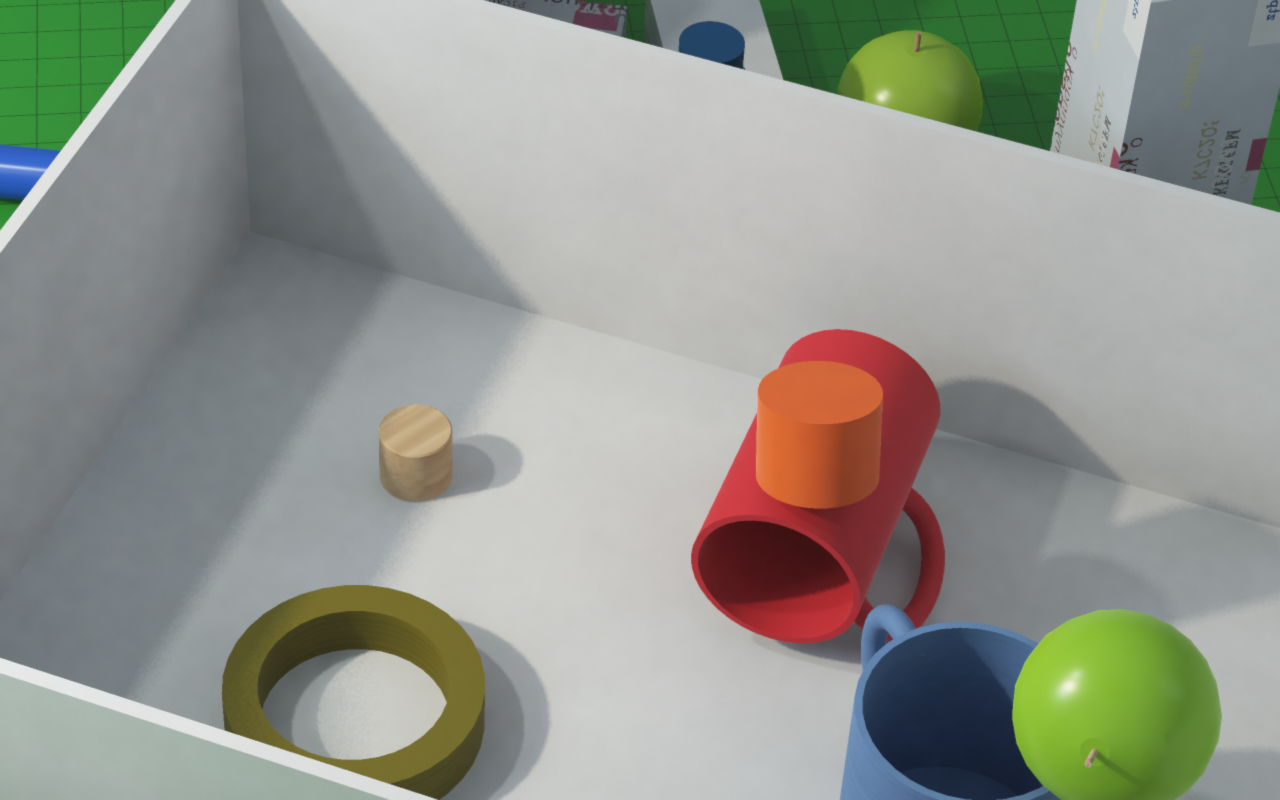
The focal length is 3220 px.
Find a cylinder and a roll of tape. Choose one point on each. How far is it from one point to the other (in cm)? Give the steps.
Cylinder: at (818, 434), depth ≈ 123.8 cm
Roll of tape: at (375, 630), depth ≈ 131.0 cm
Difference across the image ≈ 19.4 cm
Depth difference = 131.0 - 123.8 = 7.2 cm
Distance = √(difference across the image² + depth difference²) = √(19.4² + 7.2²) = 20.7 cm
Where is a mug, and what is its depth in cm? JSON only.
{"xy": [937, 713], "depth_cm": 126.0}
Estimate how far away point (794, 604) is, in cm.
132.6
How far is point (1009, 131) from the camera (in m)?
1.570
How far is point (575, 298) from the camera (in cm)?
144.6
